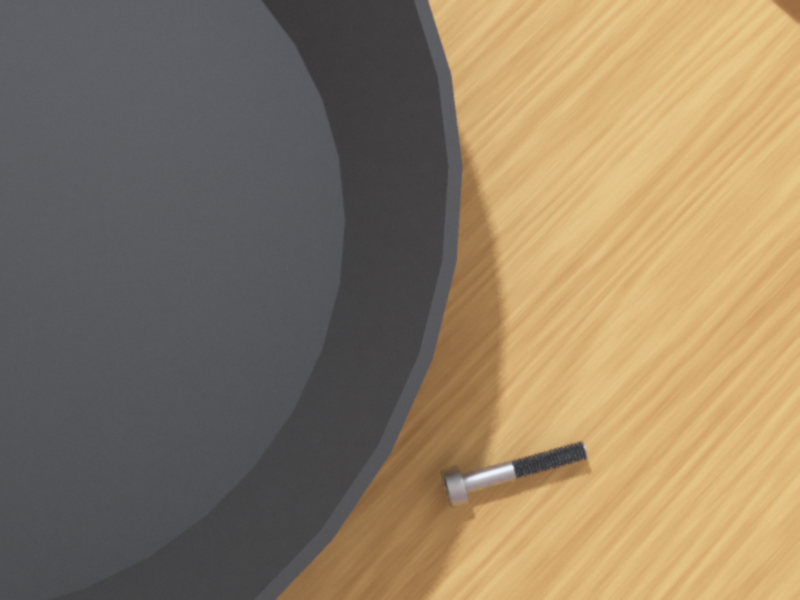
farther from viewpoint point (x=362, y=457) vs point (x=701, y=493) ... Point (x=701, y=493)
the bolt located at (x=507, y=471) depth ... 27.0 cm
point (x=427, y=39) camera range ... 25.0 cm
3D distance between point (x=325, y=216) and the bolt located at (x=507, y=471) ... 7.6 cm
